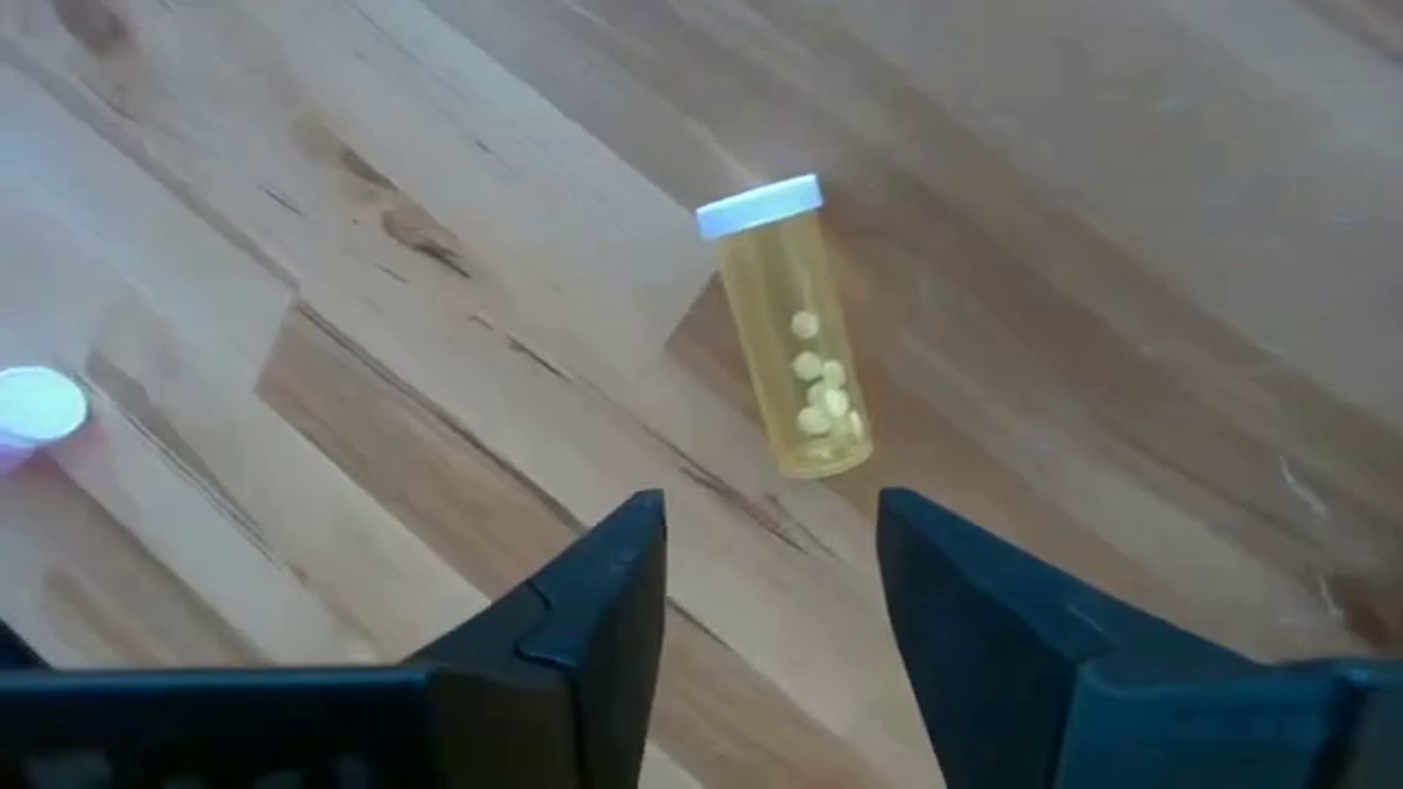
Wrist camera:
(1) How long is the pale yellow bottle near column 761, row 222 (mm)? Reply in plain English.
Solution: The actual length of the pale yellow bottle near column 761, row 222 is close to 69 mm.
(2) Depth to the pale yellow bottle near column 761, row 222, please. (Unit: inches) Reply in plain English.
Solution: From the viewpoint of this photo, the pale yellow bottle near column 761, row 222 is 6.4 in away.
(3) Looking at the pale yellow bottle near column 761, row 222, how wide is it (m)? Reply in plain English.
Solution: A gripper closing on the pale yellow bottle near column 761, row 222 needs an opening of about 0.025 m.
